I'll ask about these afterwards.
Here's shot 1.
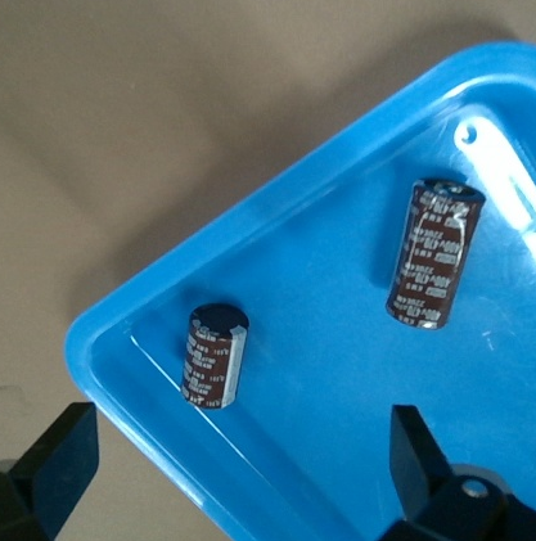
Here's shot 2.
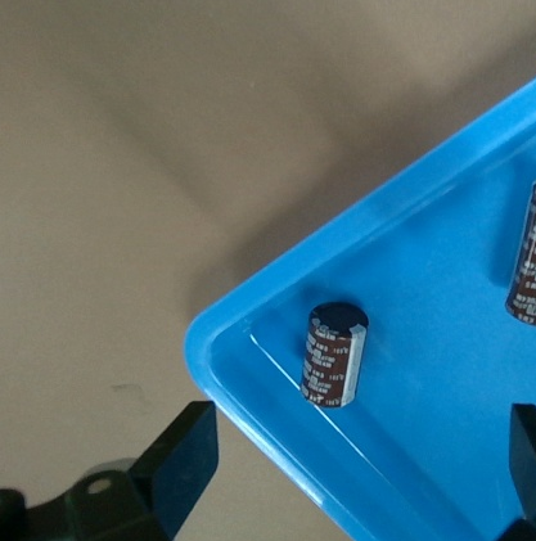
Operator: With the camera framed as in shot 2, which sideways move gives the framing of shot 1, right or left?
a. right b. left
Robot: a
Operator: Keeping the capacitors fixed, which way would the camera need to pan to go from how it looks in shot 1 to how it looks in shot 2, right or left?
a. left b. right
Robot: a
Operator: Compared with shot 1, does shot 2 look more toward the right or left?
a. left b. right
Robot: a
